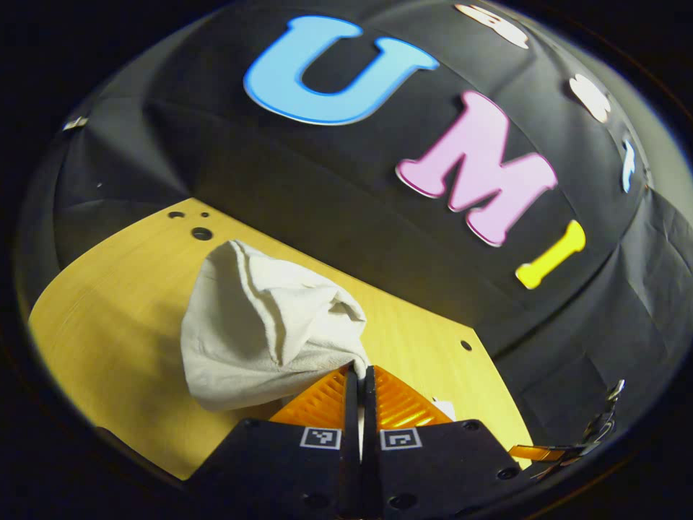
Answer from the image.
Operator: i need the depth for point (275, 328)
Use inches. Number only.
Robot: 4.6
Operator: Depth difference? point (183, 252) vs. point (345, 360). Use inches. Number only.
Robot: 10.0
Operator: I want to know how far point (321, 295) is from the camera. Use inches. Number only.
Robot: 5.4
Operator: i need the depth for point (224, 250)
Use inches. Number only.
Robot: 5.3
Operator: I'd like to know the distance between point (321, 295) and point (224, 250). Use inches. Number only.
Robot: 2.8
Operator: Between point (378, 149) and point (315, 336), which is at greater depth?
Robot: point (378, 149)
Operator: how far apart point (315, 336) and point (345, 360)
Use inches. Number only.
Robot: 1.0
